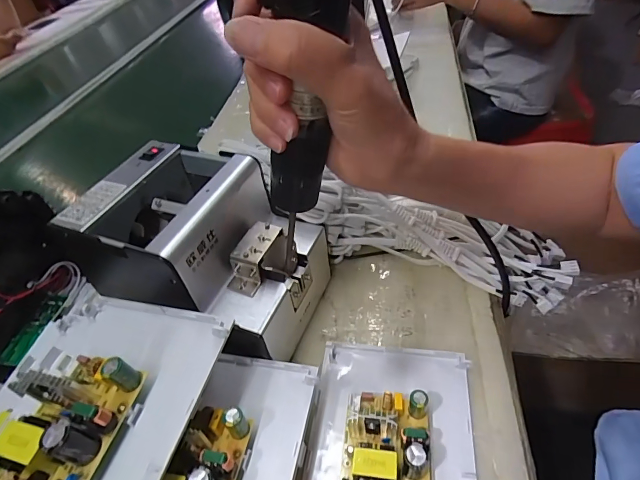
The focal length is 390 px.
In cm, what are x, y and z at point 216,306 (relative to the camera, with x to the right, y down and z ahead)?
(-8.2, 5.3, 30.9)

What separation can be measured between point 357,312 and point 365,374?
0.216 feet

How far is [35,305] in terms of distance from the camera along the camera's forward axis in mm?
440

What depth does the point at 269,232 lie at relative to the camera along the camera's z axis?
0.331 meters

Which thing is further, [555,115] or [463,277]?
[555,115]

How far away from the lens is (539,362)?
0.685m

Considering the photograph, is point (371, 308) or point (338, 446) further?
point (371, 308)

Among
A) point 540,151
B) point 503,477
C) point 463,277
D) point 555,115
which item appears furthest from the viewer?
point 555,115

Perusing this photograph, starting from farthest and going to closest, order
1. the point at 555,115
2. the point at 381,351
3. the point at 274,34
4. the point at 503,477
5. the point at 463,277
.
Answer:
the point at 555,115 > the point at 463,277 > the point at 381,351 > the point at 503,477 > the point at 274,34

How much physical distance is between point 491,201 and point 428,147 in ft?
0.297

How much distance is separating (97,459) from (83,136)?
0.905 metres

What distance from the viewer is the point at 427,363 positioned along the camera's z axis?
33.2 centimetres

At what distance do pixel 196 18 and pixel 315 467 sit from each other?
49.61 inches

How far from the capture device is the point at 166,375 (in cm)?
24.9

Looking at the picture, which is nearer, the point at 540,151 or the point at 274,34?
the point at 274,34

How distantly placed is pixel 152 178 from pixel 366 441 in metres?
0.277

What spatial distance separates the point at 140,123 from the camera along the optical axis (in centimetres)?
102.1

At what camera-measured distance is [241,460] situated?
0.250 m

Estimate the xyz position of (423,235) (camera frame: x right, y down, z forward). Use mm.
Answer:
(100, -5, 376)

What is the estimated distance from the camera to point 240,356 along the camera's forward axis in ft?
1.029

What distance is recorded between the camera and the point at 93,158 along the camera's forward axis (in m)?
0.930

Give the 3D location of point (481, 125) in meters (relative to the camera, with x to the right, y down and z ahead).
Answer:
(0.422, -0.299, 1.021)

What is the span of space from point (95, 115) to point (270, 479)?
3.144ft
